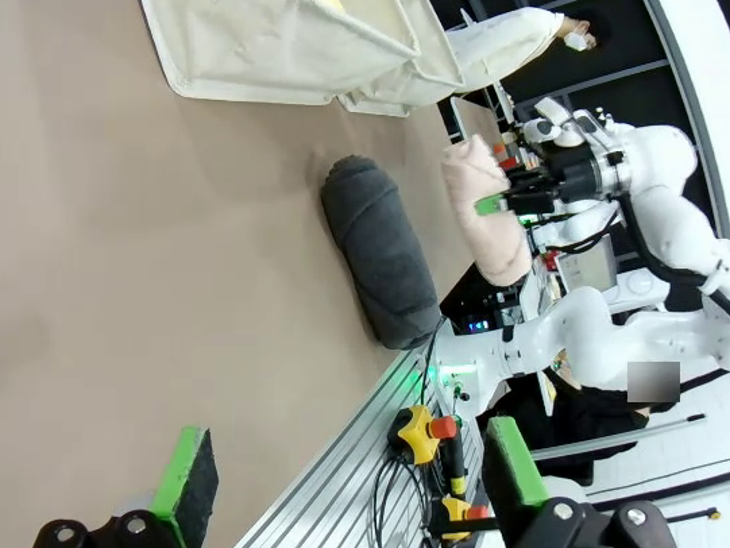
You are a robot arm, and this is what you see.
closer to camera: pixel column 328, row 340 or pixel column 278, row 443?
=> Of pixel column 278, row 443 and pixel column 328, row 340, the one nearer the lens is pixel column 278, row 443.
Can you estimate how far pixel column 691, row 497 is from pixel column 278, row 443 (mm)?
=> The distance from pixel column 278, row 443 to pixel column 691, row 497 is 616 mm.
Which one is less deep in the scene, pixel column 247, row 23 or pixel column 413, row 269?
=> Weighing pixel column 247, row 23 against pixel column 413, row 269 for camera distance, the nearer is pixel column 247, row 23.
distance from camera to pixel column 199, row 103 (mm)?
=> The camera is separated from pixel column 199, row 103 by 375 mm.
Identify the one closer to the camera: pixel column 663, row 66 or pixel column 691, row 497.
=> Of pixel column 663, row 66 and pixel column 691, row 497, the one in front from the camera's view is pixel column 691, row 497.
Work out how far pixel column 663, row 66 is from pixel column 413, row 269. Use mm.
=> Measured in 3D, the distance from pixel column 663, row 66 to pixel column 413, row 269 is 4297 mm.
